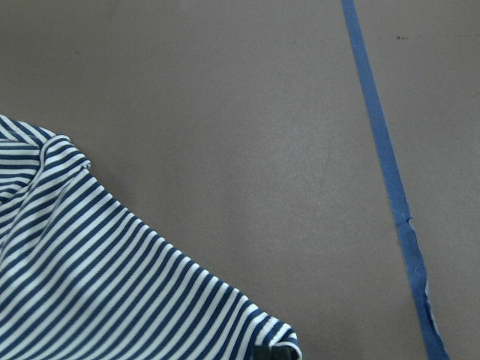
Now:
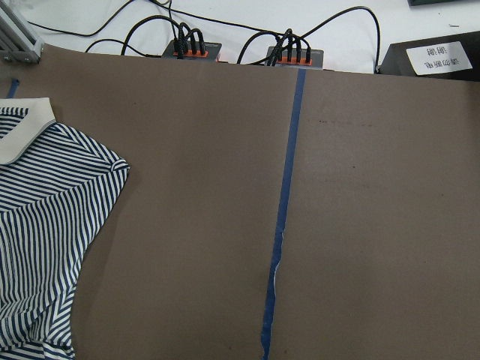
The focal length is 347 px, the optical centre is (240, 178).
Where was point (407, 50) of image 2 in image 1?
out of view
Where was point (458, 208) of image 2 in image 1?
out of view
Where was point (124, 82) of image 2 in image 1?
[57, 27]
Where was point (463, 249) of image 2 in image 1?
out of view
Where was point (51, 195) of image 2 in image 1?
out of view
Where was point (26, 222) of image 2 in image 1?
out of view
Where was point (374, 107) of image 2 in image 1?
[470, 11]
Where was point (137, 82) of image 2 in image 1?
[79, 24]
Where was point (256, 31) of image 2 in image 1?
out of view
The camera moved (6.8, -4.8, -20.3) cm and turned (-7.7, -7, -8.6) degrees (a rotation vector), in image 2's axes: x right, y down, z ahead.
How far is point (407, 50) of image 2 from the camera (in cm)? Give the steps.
Match in image 1: out of view, so can't triangulate
Estimated depth ~ 50.3 cm
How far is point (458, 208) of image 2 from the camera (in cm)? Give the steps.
Match in image 1: out of view, so can't triangulate
Estimated depth ~ 38.2 cm
